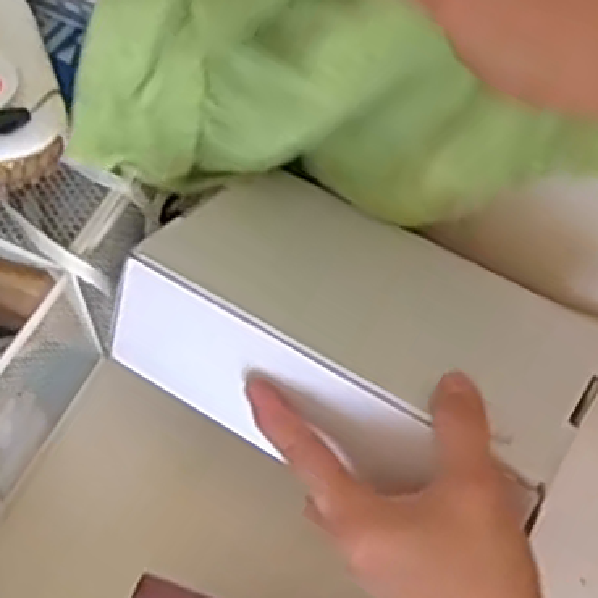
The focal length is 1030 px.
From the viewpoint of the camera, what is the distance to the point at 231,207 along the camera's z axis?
507 millimetres

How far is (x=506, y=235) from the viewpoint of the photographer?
0.553 meters

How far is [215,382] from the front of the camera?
1.529 ft

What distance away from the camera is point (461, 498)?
38.3cm

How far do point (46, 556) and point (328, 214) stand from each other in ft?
0.765

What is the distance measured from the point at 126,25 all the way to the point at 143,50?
0.014 meters

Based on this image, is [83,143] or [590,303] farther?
[590,303]

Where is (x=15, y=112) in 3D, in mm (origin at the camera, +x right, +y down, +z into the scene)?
(-119, -78, 424)

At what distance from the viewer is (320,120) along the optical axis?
1.534ft

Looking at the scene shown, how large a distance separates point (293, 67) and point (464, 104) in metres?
0.078

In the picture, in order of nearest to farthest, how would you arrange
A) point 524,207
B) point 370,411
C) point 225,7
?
point 370,411 < point 225,7 < point 524,207

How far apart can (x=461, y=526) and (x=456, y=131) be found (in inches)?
7.20

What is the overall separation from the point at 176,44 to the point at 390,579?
0.253 metres

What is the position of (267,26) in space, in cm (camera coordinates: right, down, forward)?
(-1.5, -12.9, 48.2)

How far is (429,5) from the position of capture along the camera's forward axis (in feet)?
1.247

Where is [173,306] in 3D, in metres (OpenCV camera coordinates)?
(-0.056, 0.003, 0.457)

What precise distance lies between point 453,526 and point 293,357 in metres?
0.102

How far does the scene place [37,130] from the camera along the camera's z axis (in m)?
0.432

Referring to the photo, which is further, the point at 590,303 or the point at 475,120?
the point at 590,303

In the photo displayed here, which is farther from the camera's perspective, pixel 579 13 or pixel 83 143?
pixel 83 143

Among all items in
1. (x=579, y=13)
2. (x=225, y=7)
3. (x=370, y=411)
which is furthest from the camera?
(x=225, y=7)

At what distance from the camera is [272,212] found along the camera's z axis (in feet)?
1.674

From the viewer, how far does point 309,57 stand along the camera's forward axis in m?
0.447
